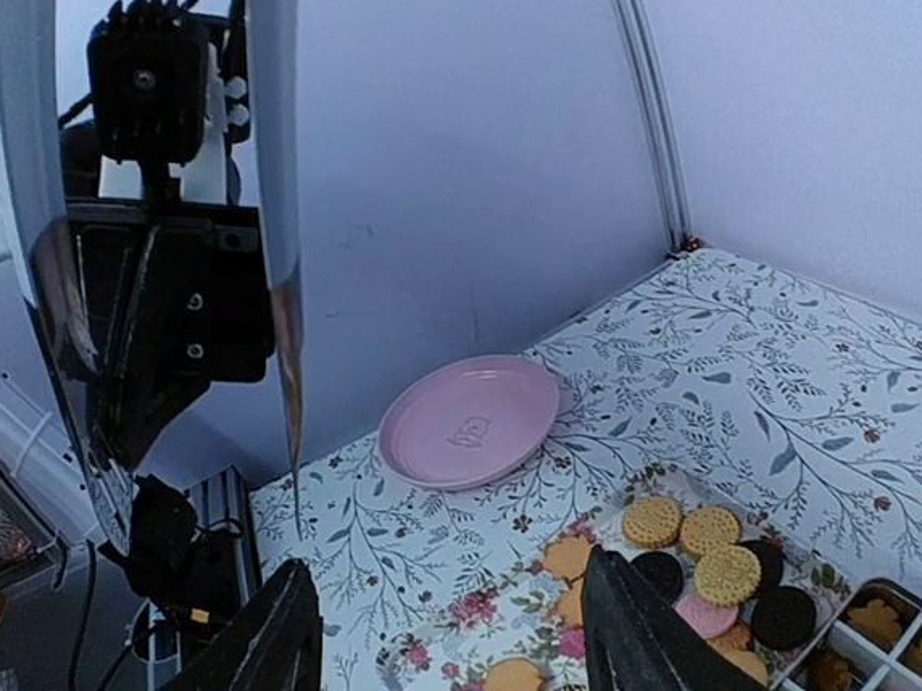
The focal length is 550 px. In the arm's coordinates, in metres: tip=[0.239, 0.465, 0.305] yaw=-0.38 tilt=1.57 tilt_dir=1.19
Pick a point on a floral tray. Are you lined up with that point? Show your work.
Floral tray: pixel (503, 619)
Where the gripper would land if lowered straight down: (450, 582)
Gap right in the picture ≈ -0.055 m, after correcting for the viewing angle (in raw pixels, the point is right of the landing spot)
Gap up in the picture ≈ 0.167 m, after correcting for the viewing angle (in raw pixels, the point is below the landing spot)
Picture right, in the arm's axes = (cos(yaw), sin(yaw)) = (cos(-0.38), sin(-0.38)) = (0.929, -0.371)
Picture up, in the arm's axes = (-sin(yaw), cos(yaw)) = (0.371, 0.929)
Move = gap right × picture right + gap up × picture up = -0.055 × (0.929, -0.371) + 0.167 × (0.371, 0.929) = (0.011, 0.176) m
New position = tip + move = (0.239, 0.465) + (0.011, 0.176) = (0.250, 0.641) m
Length of the move = √(0.011² + 0.176²) = 0.176 m
Lined up (within 0.02 m)? 0.176 ≥ 0.02, so no
